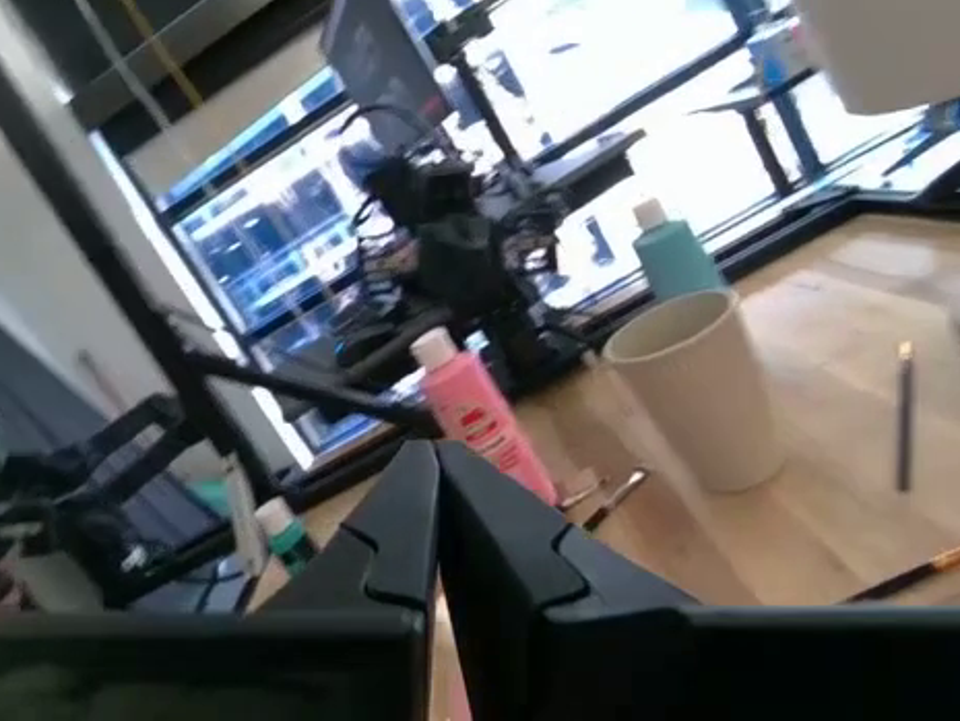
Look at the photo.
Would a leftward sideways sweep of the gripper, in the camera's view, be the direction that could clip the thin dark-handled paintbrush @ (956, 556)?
No.
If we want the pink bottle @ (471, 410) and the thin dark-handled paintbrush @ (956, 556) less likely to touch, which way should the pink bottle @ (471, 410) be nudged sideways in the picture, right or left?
Left.
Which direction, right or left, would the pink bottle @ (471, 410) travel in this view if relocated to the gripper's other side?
Left.
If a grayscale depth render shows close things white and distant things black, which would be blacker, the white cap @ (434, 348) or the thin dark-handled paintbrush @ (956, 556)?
The white cap.
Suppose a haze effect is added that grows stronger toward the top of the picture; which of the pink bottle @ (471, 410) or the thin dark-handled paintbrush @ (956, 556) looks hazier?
The pink bottle.
